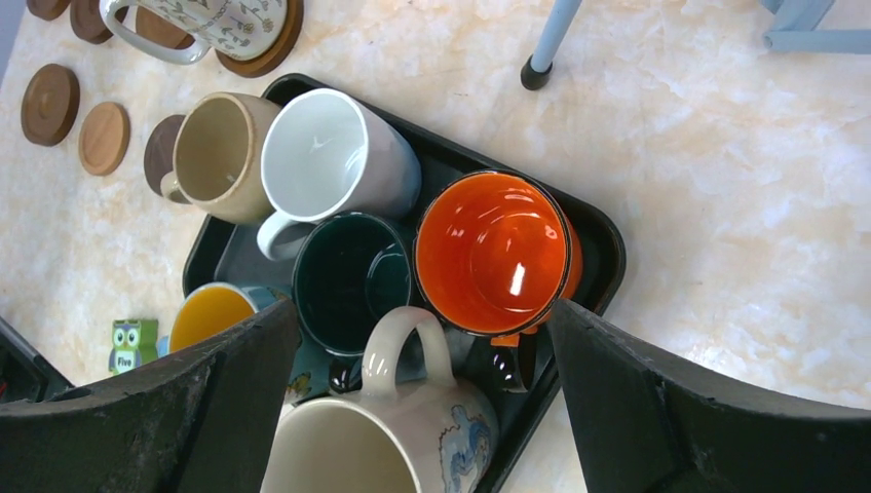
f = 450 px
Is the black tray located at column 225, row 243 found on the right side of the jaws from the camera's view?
no
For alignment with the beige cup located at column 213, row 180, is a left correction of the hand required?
yes
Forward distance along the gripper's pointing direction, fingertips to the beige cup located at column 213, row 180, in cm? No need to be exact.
That'd be 18 cm.
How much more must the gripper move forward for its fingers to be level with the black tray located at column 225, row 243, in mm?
The black tray located at column 225, row 243 is 204 mm ahead.
